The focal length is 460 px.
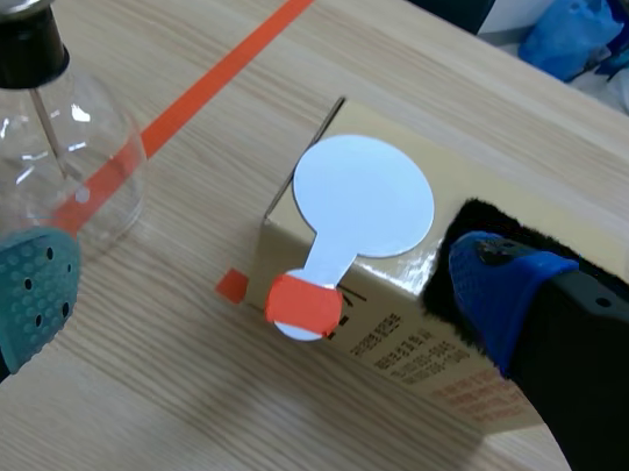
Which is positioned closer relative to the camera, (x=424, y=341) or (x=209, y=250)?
(x=424, y=341)

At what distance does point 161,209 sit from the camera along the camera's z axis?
0.313 metres

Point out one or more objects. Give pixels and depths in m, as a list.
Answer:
- box (440, 343): 0.215 m
- white paddle (359, 195): 0.221 m

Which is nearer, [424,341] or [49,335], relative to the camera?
[49,335]

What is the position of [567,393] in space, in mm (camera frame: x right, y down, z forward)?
(44, 27, 78)

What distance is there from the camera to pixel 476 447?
0.906ft

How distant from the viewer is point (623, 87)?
5.401 feet

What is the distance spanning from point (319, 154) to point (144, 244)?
14.2 cm

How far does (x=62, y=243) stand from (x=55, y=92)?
14.4 cm

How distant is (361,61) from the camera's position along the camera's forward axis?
42.9 centimetres

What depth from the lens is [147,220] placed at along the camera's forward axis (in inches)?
12.10

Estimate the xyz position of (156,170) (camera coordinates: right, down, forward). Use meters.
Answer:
(-0.115, -0.047, 0.328)

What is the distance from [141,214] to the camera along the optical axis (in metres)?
0.307

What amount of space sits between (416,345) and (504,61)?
0.372 metres

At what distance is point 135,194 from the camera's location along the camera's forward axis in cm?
27.9

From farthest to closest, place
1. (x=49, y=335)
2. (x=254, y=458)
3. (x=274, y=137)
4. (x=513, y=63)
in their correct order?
(x=513, y=63) → (x=274, y=137) → (x=254, y=458) → (x=49, y=335)

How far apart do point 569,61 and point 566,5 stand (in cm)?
18.0

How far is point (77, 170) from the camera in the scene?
0.746ft
